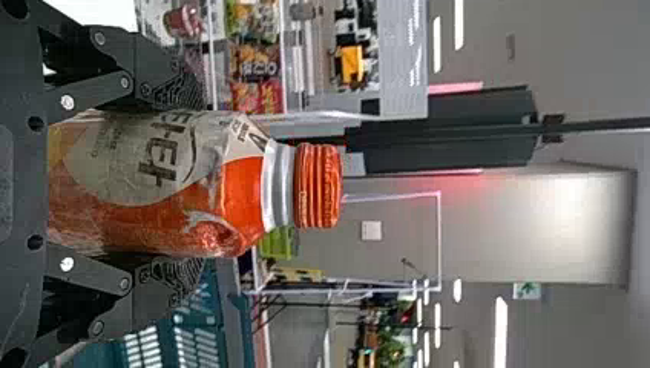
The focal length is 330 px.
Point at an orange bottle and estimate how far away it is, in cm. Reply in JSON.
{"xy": [175, 183], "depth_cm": 12.7}
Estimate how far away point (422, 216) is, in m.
2.165
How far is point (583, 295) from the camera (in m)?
2.438
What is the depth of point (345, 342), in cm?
795.6
